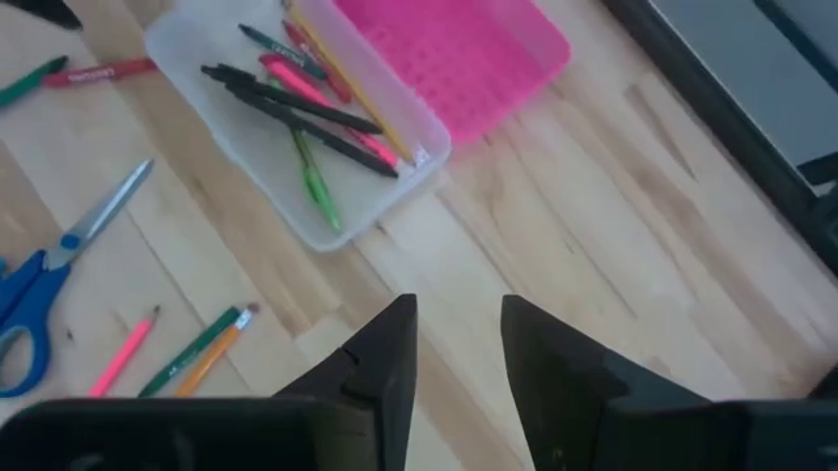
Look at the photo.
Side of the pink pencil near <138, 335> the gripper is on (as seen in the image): right
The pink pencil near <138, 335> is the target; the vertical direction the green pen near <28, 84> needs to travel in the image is down.
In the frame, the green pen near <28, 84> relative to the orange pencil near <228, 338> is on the left.
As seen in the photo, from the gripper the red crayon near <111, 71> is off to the left.
